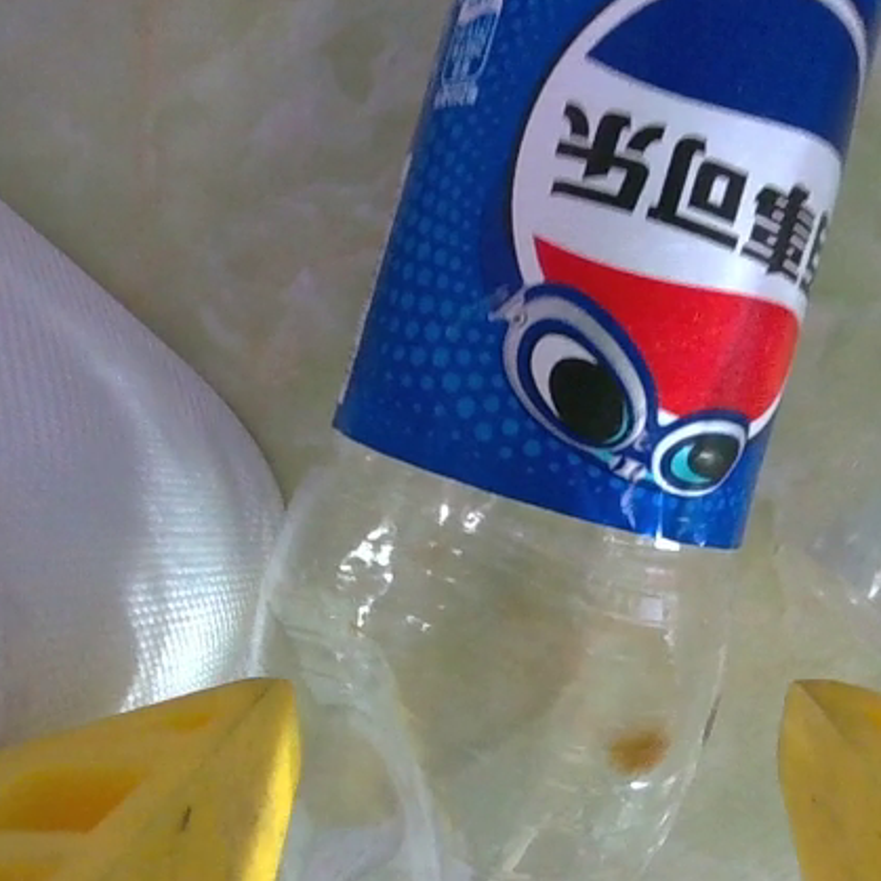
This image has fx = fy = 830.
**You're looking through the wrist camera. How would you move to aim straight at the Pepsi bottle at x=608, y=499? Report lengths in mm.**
7 mm to the right and 21 mm up

